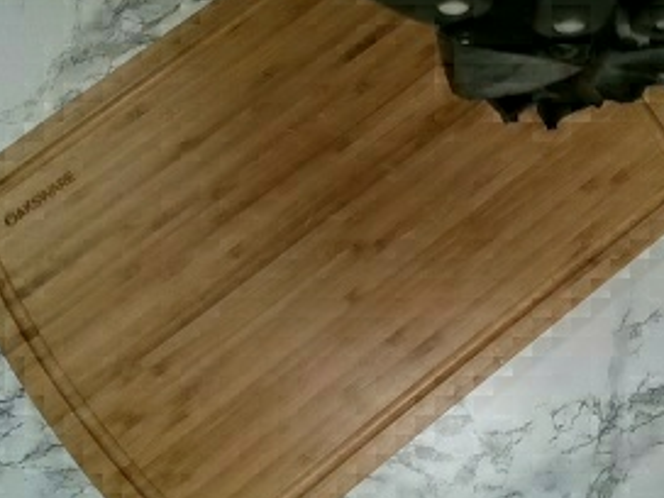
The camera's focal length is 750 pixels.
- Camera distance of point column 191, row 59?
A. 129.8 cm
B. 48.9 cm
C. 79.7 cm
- B. 48.9 cm
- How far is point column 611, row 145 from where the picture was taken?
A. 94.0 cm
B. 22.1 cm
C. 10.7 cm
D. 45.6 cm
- D. 45.6 cm
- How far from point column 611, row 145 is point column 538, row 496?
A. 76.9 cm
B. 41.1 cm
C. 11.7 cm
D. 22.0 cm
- D. 22.0 cm
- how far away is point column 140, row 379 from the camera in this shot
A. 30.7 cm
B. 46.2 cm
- B. 46.2 cm
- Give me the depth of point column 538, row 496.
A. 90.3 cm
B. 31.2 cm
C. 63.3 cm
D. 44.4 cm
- D. 44.4 cm
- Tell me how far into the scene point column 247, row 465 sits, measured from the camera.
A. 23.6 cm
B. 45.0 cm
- B. 45.0 cm
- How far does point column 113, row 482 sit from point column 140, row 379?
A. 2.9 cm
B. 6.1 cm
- B. 6.1 cm
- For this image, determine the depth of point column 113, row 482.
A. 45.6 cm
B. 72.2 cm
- A. 45.6 cm
